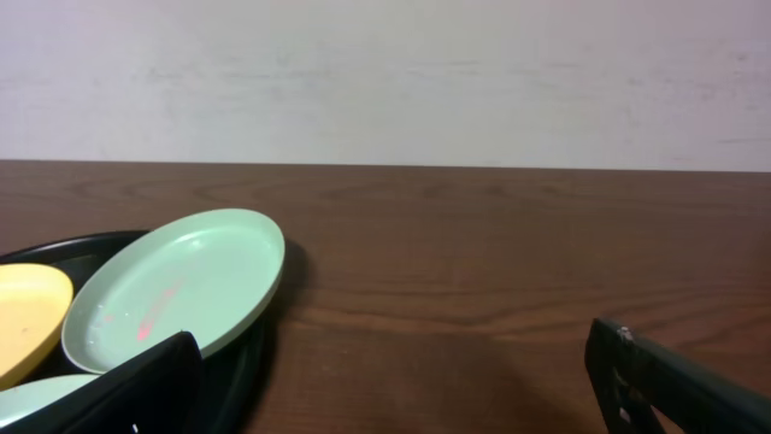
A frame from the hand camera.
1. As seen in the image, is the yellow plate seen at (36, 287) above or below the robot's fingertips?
above
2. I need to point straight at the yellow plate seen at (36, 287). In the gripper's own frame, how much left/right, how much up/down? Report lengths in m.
left 0.323 m; down 0.139 m
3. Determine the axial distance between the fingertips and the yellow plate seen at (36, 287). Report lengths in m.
about 0.225 m
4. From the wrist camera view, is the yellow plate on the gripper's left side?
yes
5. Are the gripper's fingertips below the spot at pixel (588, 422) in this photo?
no
